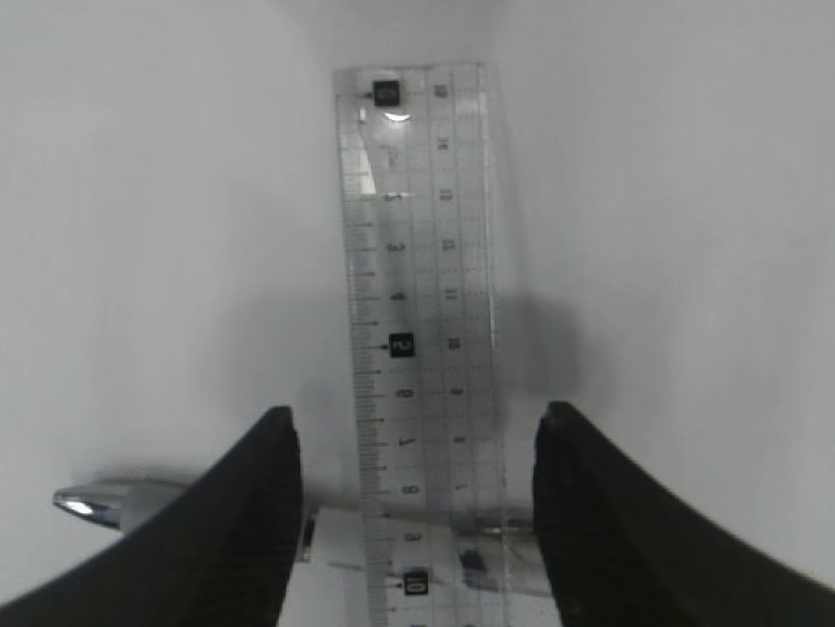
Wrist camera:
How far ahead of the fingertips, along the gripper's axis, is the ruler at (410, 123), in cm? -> about 2.9 centimeters
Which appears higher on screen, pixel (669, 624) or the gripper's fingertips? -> the gripper's fingertips
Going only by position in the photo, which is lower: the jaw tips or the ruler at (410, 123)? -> the jaw tips
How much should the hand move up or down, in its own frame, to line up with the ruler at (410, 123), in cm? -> 5.1 centimeters up
